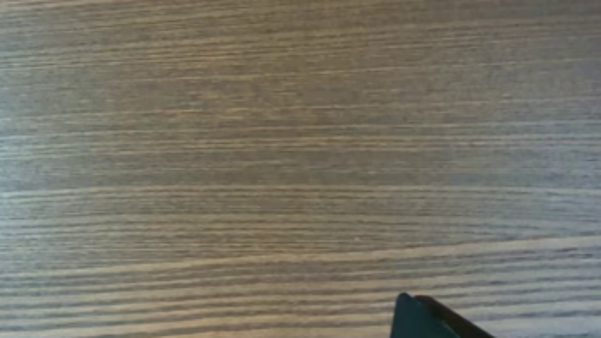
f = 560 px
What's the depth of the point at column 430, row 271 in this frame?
24.8 centimeters, roughly.
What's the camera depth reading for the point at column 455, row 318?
Looks like 8.8 centimeters.
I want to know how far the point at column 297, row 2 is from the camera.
Depth: 24.3 centimeters.
